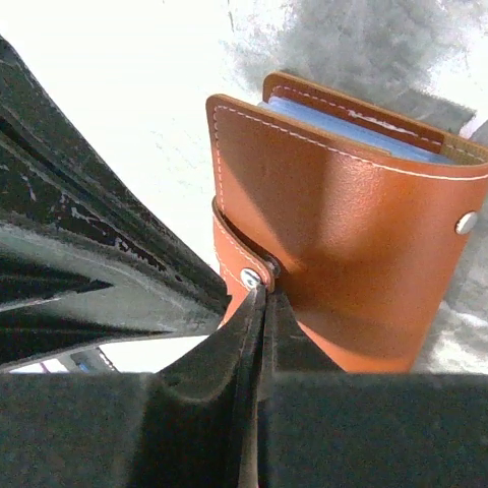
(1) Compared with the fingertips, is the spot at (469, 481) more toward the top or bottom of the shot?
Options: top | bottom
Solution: bottom
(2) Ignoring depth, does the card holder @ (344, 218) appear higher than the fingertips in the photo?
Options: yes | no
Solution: yes
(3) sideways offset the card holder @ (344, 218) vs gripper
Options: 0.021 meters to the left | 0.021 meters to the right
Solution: 0.021 meters to the right
